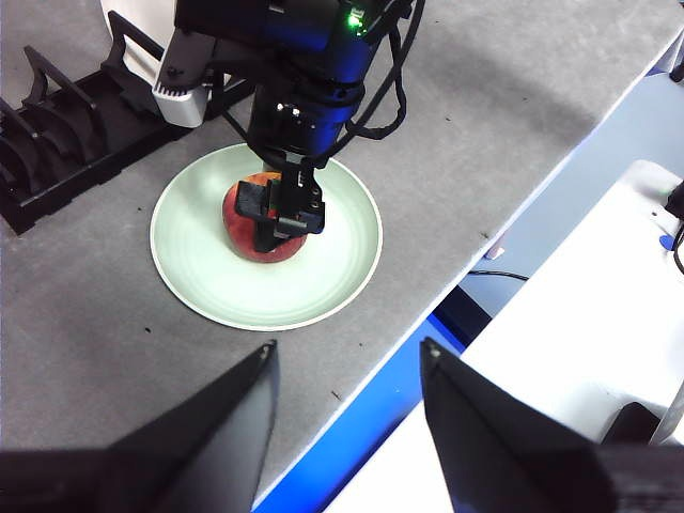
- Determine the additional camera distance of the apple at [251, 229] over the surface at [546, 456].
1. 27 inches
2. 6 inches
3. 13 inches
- 3
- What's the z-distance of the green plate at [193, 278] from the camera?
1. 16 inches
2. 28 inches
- 1
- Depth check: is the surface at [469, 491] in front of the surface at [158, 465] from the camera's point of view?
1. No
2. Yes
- 1
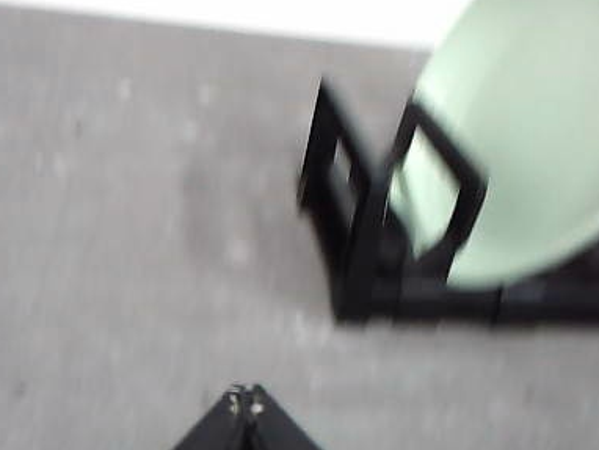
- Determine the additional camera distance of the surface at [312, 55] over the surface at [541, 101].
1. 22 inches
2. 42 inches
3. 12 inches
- 3
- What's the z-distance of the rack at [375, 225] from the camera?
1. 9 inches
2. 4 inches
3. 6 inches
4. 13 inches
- 4
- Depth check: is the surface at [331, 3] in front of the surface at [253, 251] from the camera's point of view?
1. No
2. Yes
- 1
